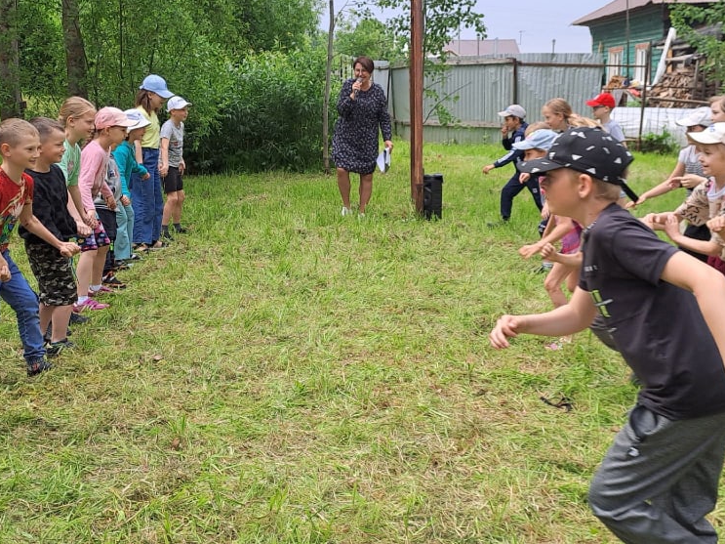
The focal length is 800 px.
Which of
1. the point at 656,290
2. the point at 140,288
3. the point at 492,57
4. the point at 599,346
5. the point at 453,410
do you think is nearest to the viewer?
the point at 656,290

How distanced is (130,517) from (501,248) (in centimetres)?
632

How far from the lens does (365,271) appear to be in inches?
323

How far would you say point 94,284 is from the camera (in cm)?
738

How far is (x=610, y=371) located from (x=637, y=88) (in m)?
20.5

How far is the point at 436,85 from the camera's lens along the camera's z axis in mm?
23800

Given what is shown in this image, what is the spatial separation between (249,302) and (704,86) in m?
20.1

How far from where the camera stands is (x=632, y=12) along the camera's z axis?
29.7 m

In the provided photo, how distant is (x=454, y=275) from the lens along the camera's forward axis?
8059 millimetres

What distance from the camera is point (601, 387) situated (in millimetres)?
5153

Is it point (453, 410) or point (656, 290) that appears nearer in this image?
point (656, 290)

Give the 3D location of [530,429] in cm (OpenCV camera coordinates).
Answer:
(97, 90, 458)

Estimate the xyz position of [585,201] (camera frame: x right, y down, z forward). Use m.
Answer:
(0.73, -0.23, 2.59)

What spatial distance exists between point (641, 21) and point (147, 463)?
29.3m

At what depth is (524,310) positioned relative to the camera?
6.80m

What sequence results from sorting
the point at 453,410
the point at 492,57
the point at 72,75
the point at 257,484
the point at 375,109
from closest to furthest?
1. the point at 257,484
2. the point at 453,410
3. the point at 375,109
4. the point at 72,75
5. the point at 492,57

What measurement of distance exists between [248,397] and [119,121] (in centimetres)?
318

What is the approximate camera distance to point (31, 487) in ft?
13.2

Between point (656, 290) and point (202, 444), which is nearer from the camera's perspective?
point (656, 290)

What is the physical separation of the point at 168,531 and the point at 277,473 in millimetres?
689

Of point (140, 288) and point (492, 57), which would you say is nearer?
point (140, 288)

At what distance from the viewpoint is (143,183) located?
31.1 ft

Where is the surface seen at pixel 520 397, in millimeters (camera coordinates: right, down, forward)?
(1006, 798, 5055)
